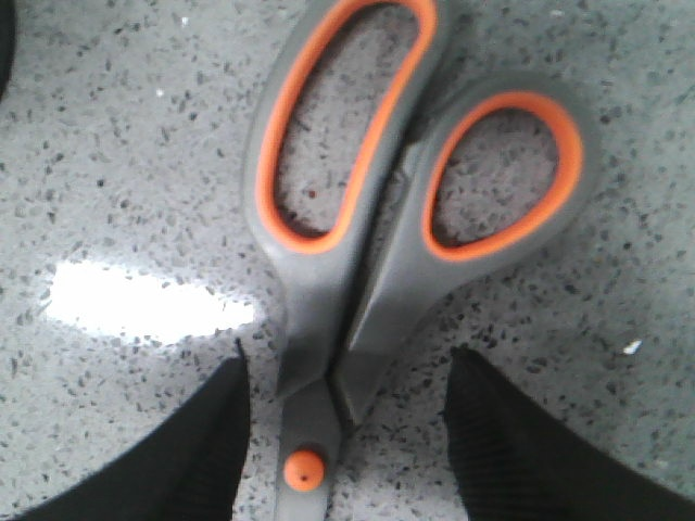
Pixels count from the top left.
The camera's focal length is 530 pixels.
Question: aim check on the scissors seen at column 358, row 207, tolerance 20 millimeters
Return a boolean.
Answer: False

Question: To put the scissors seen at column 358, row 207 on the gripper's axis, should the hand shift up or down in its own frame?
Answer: Up

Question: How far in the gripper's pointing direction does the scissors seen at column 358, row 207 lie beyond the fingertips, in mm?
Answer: 20 millimeters

